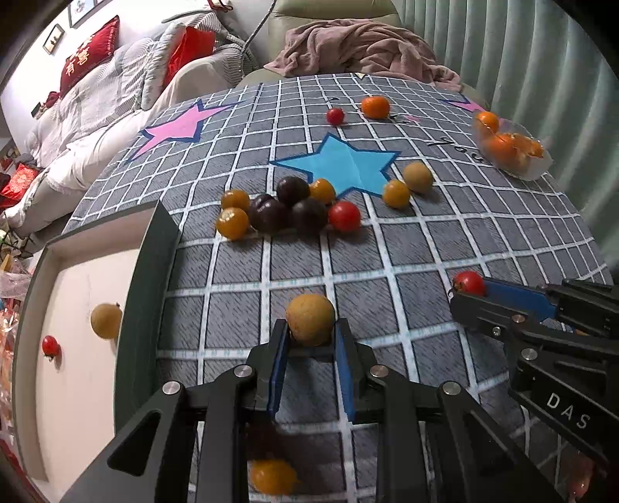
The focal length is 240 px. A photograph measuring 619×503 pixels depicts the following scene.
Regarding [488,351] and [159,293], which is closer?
[488,351]

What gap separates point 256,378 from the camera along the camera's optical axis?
75mm

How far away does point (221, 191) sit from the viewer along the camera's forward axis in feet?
0.646

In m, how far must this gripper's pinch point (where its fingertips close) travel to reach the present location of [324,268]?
0.038

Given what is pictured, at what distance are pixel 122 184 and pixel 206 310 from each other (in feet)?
0.847

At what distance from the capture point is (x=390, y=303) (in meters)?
0.133

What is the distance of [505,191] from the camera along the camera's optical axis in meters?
0.190

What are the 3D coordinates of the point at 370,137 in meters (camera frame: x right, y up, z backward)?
(0.067, 0.145, -0.240)

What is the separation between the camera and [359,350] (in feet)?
0.310

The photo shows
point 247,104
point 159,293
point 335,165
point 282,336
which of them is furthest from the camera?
point 247,104

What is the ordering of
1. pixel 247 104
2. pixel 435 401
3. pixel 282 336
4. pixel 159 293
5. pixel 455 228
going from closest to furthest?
pixel 435 401 → pixel 282 336 → pixel 159 293 → pixel 455 228 → pixel 247 104

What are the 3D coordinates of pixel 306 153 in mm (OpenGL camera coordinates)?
(-6, 112, -223)

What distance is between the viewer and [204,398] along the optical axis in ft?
0.218

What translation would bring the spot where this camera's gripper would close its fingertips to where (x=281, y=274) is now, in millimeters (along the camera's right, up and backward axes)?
(-19, 29, -18)

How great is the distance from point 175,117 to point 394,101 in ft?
1.359

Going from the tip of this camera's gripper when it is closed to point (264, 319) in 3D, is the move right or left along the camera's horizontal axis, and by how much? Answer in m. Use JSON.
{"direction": "left", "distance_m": 0.027}

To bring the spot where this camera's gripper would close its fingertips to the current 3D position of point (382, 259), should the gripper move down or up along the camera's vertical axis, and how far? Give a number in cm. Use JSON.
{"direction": "up", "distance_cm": 3.8}

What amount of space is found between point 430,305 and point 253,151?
223 millimetres

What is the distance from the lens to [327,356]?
0.119 metres

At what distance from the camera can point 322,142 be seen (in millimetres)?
234

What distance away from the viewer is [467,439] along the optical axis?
0.041 m

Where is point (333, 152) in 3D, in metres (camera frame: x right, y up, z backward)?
(0.022, 0.113, -0.221)

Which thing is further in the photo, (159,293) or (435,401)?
(159,293)

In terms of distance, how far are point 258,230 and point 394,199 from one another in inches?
4.04

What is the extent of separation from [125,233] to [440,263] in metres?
0.252

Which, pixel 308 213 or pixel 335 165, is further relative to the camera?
pixel 335 165

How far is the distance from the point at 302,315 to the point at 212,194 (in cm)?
15.0
